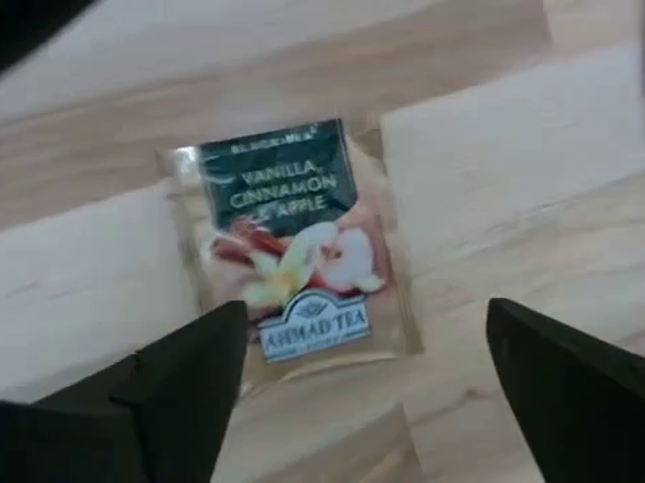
Which of the tea sachet located at x=288, y=255 and the spot at x=223, y=377 is the camera farther from?
Answer:
The tea sachet located at x=288, y=255
whats closer to the camera the spot at x=183, y=40 or the spot at x=539, y=425
Answer:
The spot at x=539, y=425
What's the additional depth of the spot at x=391, y=460 compared with the spot at x=153, y=362?
Answer:
2.8 inches
Straight-line distance, the tea sachet located at x=288, y=255 to the spot at x=153, y=362?
Answer:
2.6 inches
What is the distance between the camera and the spot at x=192, y=451?
Answer:
3.0 inches
I want to know how far the spot at x=207, y=326 is from the camera.
Answer:
3.5 inches
